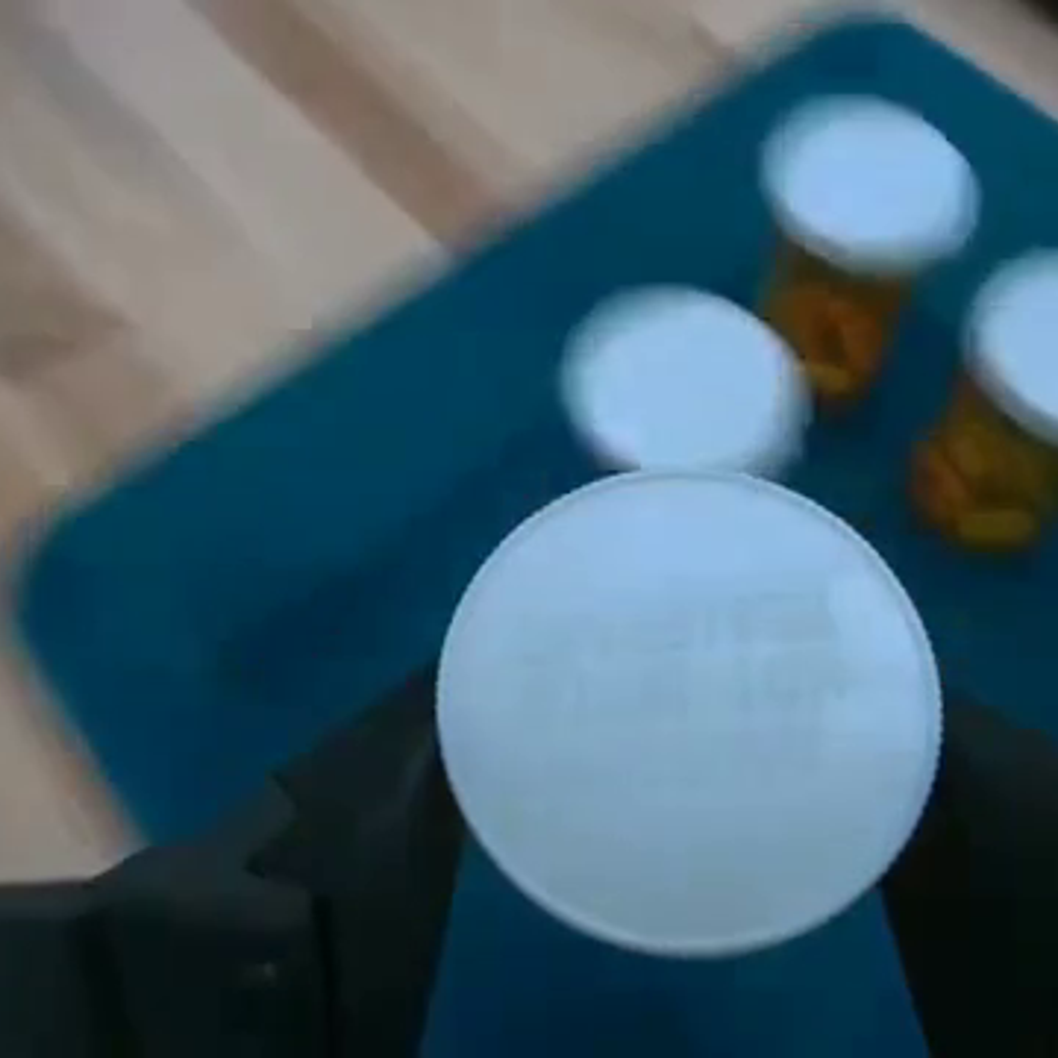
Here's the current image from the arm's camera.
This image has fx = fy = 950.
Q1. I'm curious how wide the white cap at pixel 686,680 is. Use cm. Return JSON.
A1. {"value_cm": 4.4}

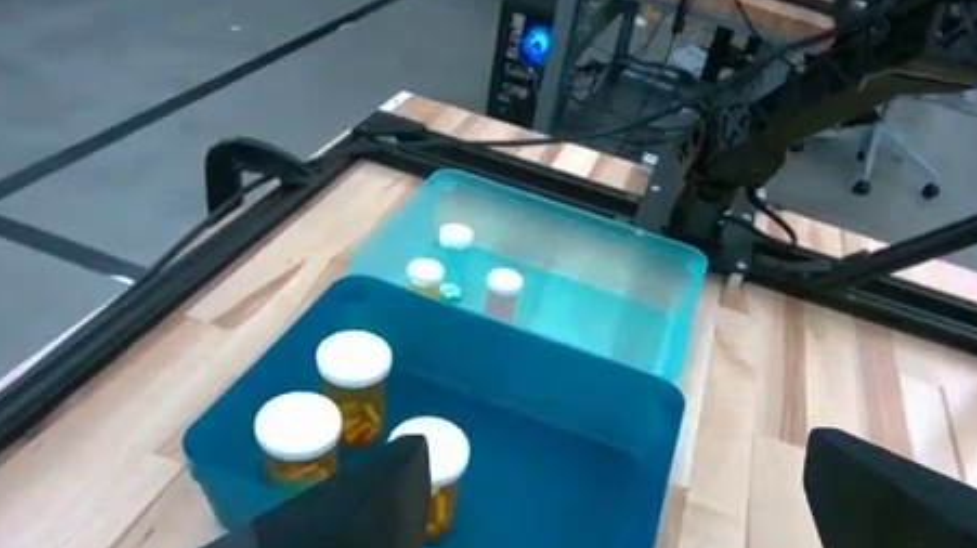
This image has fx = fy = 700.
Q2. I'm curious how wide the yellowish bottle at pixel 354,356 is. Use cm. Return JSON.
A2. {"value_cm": 3.8}

